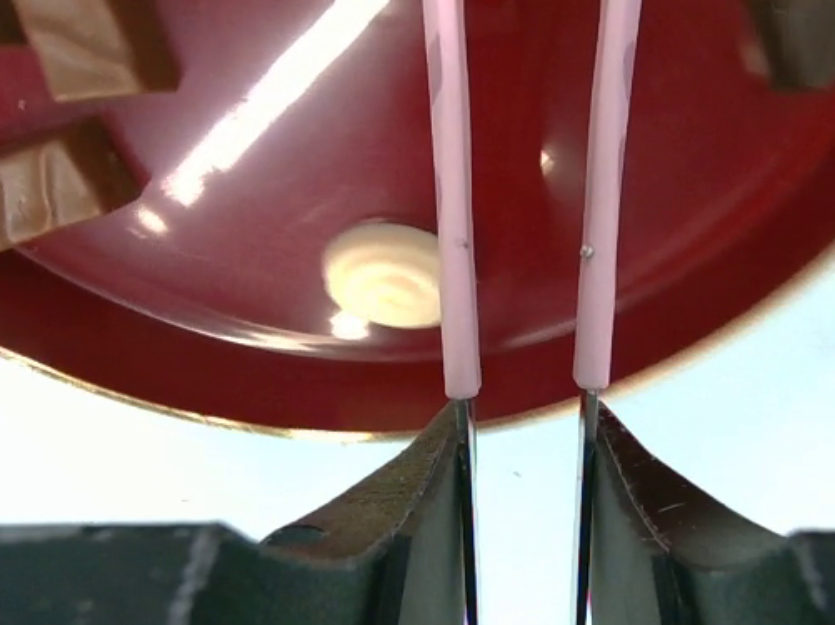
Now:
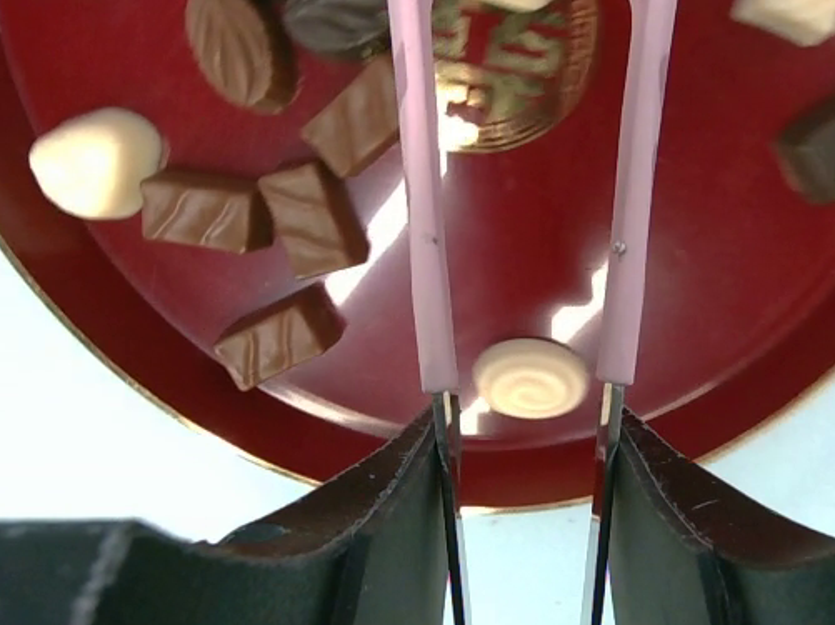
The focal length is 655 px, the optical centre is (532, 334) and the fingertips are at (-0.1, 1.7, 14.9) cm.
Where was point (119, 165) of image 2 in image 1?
out of view
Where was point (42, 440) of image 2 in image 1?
out of view
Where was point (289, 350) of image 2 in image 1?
[51, 204]
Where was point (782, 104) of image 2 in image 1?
out of view
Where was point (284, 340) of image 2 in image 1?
[42, 189]
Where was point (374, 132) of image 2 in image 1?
out of view
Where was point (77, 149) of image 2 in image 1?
out of view
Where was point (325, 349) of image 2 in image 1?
[112, 208]
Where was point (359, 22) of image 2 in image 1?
out of view
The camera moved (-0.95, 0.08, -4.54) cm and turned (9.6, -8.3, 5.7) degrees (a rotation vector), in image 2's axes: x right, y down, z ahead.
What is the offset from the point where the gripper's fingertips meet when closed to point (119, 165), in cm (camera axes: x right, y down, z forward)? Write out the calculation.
Same point in image 1: out of view, so can't triangulate
Depth by eye ≈ 18.9 cm
Right of the camera ≈ -12.1 cm
Down from the camera ≈ -4.9 cm
From the fingertips = (right, down, depth) - fingertips = (-12.1, -4.9, 18.9) - (-0.1, 1.7, 14.9) = (-12.0, -6.6, 4.0) cm
Between the fingers? no
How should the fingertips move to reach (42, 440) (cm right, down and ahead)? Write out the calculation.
Same point in image 1: out of view, so can't triangulate
Depth by eye ≈ 23.8 cm
Right of the camera ≈ -18.1 cm
Down from the camera ≈ 3.9 cm
From the fingertips = (right, down, depth) - fingertips = (-18.1, 3.9, 23.8) - (-0.1, 1.7, 14.9) = (-18.0, 2.2, 8.9) cm
Between the fingers? no
